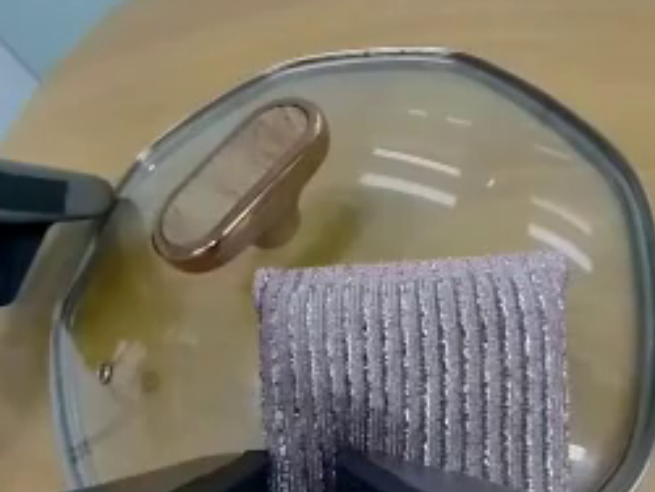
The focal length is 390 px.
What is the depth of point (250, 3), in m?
0.354
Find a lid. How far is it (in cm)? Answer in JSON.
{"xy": [234, 291], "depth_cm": 19.9}
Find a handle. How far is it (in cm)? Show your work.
Position in the image: (239, 181)
Edge pixels: (176, 265), (324, 117)
Size in pixels = √((324 − 176)² + (265 − 117)²) = 209 px
True size ≈ 7.0 cm
Depth = focal length × true size ÷ size in pixels = 390 × 7.0 ÷ 209 = 13.1 cm
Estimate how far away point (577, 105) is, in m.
0.176
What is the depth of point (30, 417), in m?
0.212
